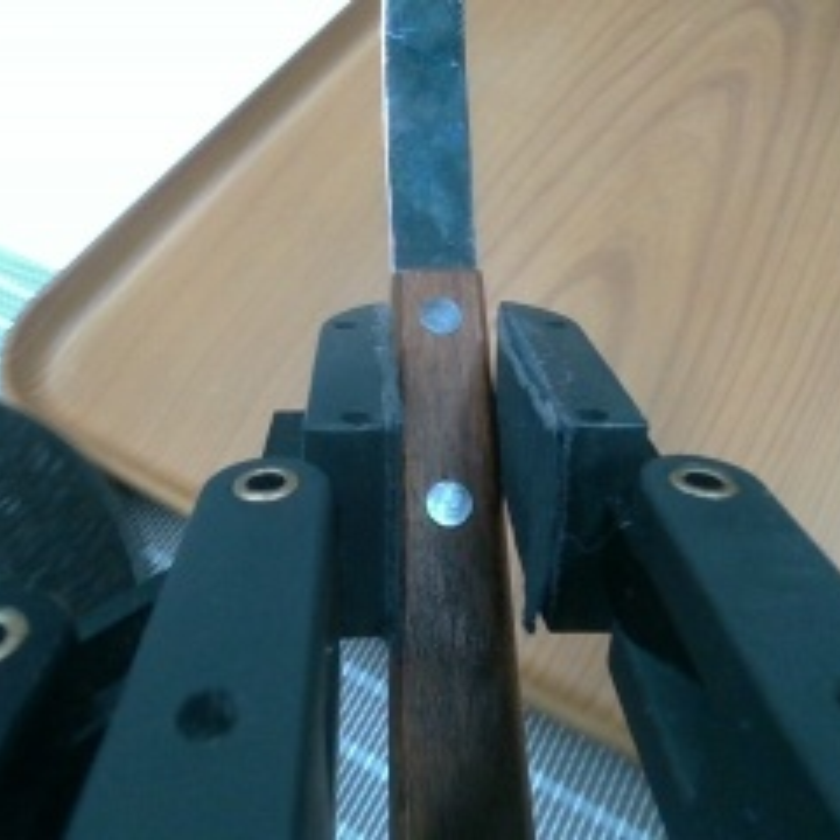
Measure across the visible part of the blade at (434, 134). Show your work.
Physical size ≈ 1.3 cm
Endpoints: (386, 136), (466, 133)
Size in the image = √((466 - 386)² + (136 - 133)²) = 80 px
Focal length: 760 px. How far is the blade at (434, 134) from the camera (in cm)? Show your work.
Distance = focal length · physical size / size in the image = 760 · 1.3 / 80 = 12.3 cm
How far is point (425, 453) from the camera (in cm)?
10.0
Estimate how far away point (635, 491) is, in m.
0.078
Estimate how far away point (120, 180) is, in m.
0.275
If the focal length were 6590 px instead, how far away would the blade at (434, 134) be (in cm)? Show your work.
Distance = focal length · physical size / size in the image = 6590 · 1.3 / 80 = 107.1 cm
